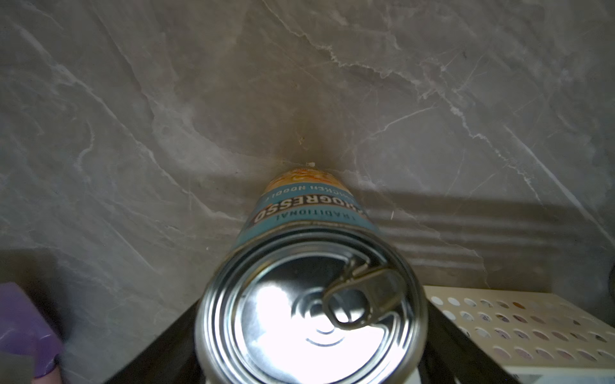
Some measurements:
is pixel (251,42) closer than 7 cm to the camera
Answer yes or no.
Answer:
no
Between pixel (420,47) and pixel (265,320), what's closest to the camera?
Answer:
pixel (265,320)
In the actual world, pixel (265,320) is how far from pixel (512,90) in centimeters? Just the number.
Answer:
24.1
How far from the camera would you say pixel (496,146) is in centimeters? Just the number.
Answer:
18.5
How far away from the viewer does pixel (493,106) sit in centimeters? Just the number.
Answer:
17.9
